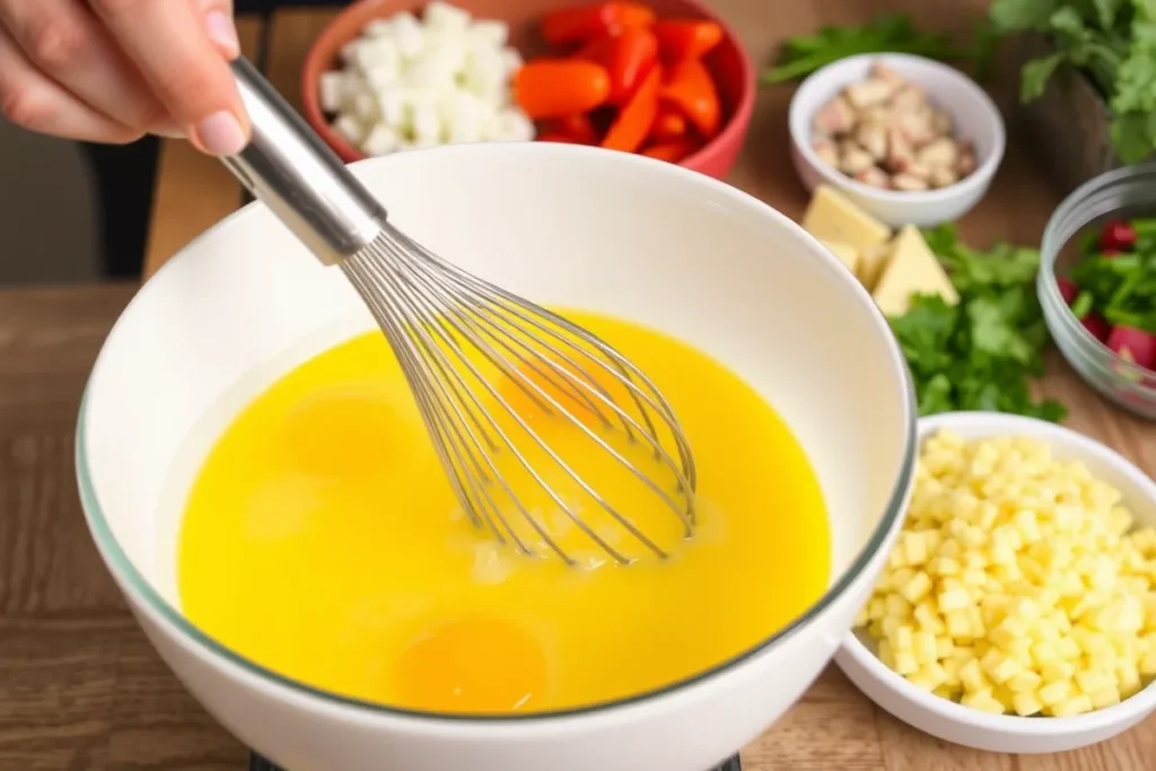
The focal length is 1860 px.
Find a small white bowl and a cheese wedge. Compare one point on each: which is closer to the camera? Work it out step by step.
Small white bowl: pixel (945, 95), depth ≈ 76.8 cm
Cheese wedge: pixel (911, 274), depth ≈ 68.6 cm
Compare the depths: 68.6 < 76.8
Answer: cheese wedge
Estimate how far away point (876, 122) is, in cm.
74.9
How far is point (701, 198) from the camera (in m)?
0.570
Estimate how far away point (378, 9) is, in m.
0.762
